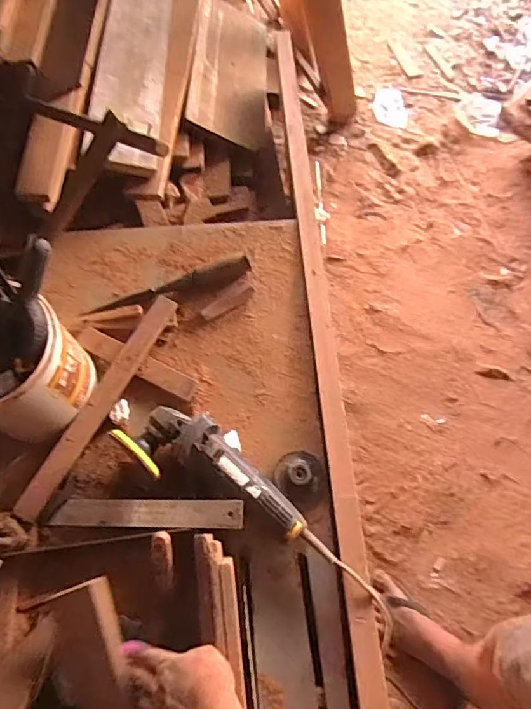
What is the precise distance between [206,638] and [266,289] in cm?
54.2

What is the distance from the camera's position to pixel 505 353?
5.040ft

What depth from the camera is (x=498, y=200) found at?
177.9cm

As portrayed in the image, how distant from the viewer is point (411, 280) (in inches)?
63.53

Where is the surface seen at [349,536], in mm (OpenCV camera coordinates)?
(116, 253, 705)

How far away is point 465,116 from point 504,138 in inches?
6.88

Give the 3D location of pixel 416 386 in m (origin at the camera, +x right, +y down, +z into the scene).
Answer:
(0.432, 0.090, 1.441)

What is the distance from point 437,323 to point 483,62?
1364 millimetres

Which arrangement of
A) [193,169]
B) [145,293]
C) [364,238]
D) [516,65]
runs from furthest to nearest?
1. [516,65]
2. [364,238]
3. [193,169]
4. [145,293]

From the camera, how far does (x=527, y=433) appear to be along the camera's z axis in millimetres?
1425

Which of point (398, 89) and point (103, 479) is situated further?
point (398, 89)

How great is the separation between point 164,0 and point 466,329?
1235 mm

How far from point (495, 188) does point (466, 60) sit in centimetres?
72.4

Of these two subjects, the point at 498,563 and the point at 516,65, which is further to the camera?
the point at 516,65

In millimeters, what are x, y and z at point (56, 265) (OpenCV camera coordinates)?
(-383, -163, 904)

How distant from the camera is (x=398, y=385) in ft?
4.713

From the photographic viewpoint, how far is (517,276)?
1.652 metres

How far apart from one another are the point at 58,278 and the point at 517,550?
48.55 inches

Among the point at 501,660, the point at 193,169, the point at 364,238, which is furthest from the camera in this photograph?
the point at 364,238

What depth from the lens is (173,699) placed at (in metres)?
0.529

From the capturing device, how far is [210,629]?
587 mm

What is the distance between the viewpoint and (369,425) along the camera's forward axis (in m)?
1.372
